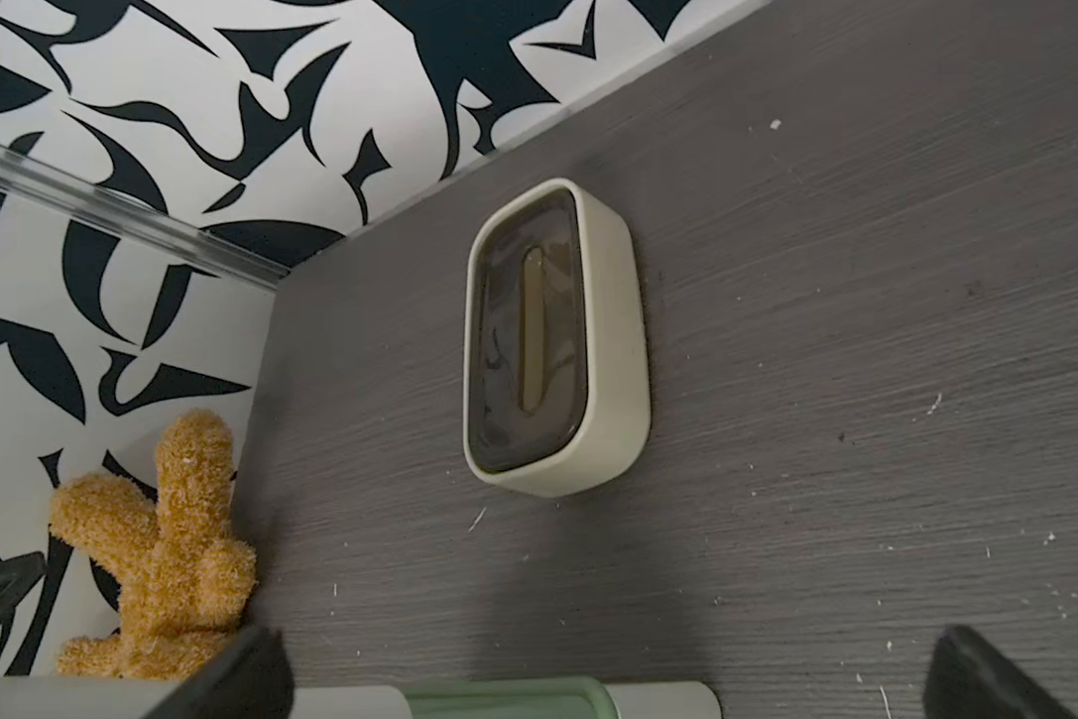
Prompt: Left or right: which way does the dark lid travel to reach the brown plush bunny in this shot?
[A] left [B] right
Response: A

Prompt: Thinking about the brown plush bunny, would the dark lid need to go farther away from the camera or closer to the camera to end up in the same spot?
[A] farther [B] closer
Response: A

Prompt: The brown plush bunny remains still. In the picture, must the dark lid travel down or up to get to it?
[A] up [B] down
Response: B

